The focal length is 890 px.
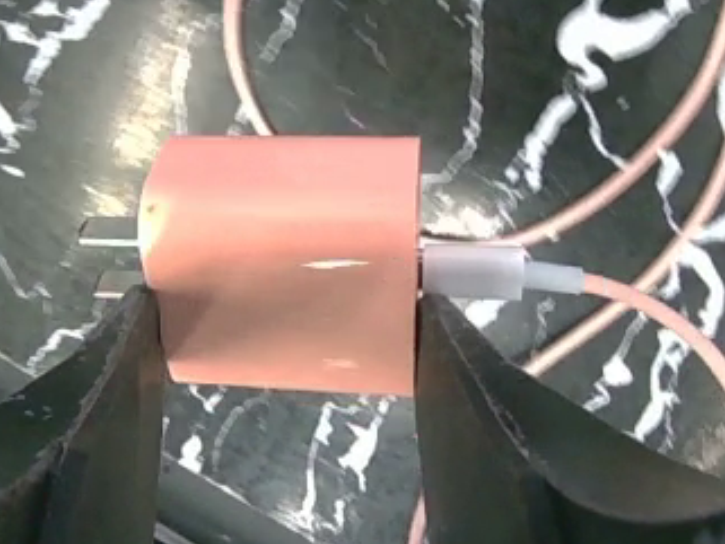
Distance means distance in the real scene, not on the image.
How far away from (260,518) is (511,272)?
17.5 centimetres

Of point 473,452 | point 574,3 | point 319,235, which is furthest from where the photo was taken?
point 574,3

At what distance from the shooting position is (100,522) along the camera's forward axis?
92 mm

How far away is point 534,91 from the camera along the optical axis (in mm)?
232

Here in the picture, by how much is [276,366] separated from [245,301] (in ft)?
0.05

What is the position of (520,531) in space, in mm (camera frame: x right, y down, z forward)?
(13, 22, 77)

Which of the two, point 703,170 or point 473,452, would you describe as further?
point 703,170

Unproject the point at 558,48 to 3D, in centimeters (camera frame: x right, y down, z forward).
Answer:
(5.0, -5.8, 22.7)

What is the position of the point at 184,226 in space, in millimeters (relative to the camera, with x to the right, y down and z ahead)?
(-27, -7, 130)

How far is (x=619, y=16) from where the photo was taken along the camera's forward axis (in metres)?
0.22

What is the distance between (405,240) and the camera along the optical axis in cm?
12.8

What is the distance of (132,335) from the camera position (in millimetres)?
119

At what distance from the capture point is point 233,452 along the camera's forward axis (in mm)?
288

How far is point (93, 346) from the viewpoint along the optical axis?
0.12 metres

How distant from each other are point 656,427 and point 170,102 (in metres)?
0.17

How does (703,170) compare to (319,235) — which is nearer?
(319,235)

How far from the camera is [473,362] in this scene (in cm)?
11.0

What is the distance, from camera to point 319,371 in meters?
0.14

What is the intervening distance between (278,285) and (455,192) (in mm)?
120

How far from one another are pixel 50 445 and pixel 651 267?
0.627 feet

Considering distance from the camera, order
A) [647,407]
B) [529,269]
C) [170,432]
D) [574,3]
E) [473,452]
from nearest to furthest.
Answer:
[473,452] < [529,269] < [574,3] < [647,407] < [170,432]
